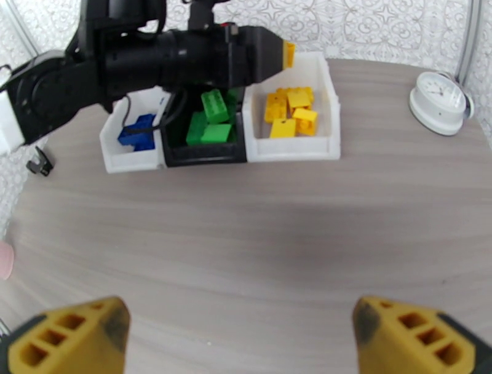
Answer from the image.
If the image were rotated 180 degrees in its own plane, which side of the green lego seen at (214, 106) would the black clip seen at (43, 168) be on, right or left?
=> Right
If the image were rotated 180 degrees, which side of the round white clock would the black clip be on, right or left?
=> Right
To get the round white clock sliding toward the green lego seen at (214, 106), which side of it do I hit, right or left, camera view?
=> Right
To touch the black clip, would the camera have to travel farther than the round white clock is from it?
=> Yes
